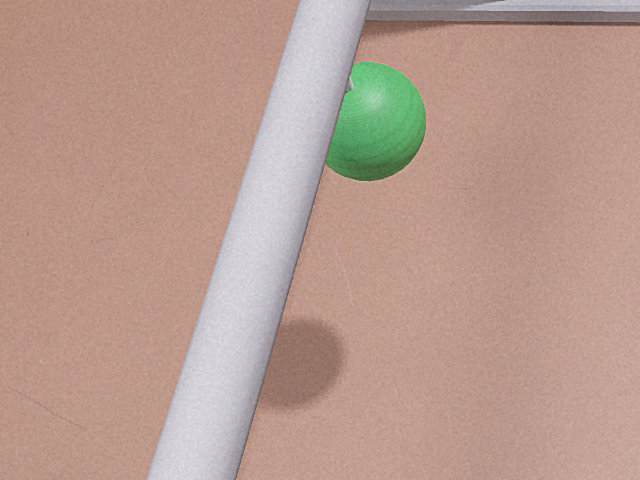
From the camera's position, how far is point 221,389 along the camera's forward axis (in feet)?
0.841

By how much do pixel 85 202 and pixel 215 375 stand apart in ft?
1.075

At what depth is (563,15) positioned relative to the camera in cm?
53.1

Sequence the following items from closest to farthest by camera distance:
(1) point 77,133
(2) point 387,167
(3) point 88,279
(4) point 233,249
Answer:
(4) point 233,249 < (2) point 387,167 < (3) point 88,279 < (1) point 77,133

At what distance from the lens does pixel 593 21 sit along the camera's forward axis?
1.738 feet

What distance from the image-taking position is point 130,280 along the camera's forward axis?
0.532m

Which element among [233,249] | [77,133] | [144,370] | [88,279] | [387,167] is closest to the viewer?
[233,249]

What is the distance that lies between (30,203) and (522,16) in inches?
10.96

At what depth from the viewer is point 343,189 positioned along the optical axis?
524 mm

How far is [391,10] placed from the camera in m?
0.560

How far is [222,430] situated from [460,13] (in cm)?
35.1

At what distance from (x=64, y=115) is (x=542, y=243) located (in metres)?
0.283

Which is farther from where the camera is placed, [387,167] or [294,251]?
[387,167]

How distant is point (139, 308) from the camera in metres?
0.522

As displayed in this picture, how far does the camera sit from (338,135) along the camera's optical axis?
13.39 inches

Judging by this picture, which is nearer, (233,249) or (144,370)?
(233,249)

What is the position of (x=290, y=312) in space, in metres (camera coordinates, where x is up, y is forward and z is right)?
(-0.034, 0.497, -0.014)

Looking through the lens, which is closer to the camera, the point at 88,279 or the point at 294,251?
the point at 294,251

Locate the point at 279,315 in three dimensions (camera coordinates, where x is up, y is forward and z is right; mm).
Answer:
(-19, 273, -10)

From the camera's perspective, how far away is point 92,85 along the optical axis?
1.992 ft

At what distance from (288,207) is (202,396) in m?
0.056

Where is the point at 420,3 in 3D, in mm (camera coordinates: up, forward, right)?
(123, 554, 52)

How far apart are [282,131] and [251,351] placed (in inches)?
2.48
